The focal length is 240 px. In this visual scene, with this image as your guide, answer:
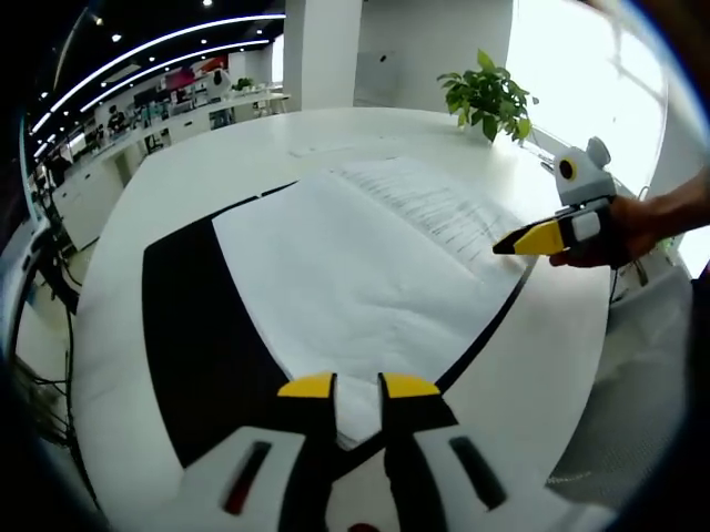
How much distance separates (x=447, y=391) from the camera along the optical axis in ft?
0.455

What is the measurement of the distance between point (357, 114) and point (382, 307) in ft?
2.907

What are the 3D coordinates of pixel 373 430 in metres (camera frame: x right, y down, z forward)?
(0.010, 0.102, 0.118)

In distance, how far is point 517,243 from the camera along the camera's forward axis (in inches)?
6.41

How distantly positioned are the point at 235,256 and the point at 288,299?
8.3 cm

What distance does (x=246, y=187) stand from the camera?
0.319 meters

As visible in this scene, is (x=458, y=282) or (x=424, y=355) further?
(x=458, y=282)

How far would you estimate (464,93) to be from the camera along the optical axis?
61.2cm

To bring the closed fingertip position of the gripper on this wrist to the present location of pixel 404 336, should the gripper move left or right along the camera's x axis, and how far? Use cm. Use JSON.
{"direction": "right", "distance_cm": 3.1}

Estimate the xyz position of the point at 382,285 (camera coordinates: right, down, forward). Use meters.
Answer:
(0.021, 0.017, 0.197)

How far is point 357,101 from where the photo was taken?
9.713 feet

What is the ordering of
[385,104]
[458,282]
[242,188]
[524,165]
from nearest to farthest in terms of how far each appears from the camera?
[458,282] < [242,188] < [524,165] < [385,104]

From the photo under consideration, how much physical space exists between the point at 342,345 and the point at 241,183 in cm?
31.2

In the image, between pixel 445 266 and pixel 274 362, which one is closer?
pixel 274 362

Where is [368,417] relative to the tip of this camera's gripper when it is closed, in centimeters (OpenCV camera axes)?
(0.3, 3.6, 0.8)

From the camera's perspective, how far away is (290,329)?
16.5 cm

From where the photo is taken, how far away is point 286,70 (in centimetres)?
203.0

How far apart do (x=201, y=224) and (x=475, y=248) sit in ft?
1.102

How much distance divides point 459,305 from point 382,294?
6.8 cm

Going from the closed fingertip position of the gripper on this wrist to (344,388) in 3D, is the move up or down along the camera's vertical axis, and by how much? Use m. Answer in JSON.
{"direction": "down", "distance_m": 0.021}

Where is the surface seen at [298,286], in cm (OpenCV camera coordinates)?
(-5.0, 1.7, 19.3)

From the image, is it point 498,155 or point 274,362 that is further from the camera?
point 498,155

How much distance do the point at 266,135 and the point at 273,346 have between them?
0.599 metres

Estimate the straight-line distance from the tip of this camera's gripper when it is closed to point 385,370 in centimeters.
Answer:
3.7

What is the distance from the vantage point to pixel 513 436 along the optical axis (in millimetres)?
108

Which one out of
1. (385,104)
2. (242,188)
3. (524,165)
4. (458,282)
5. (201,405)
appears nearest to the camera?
(201,405)

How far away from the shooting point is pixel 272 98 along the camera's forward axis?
68.48 inches
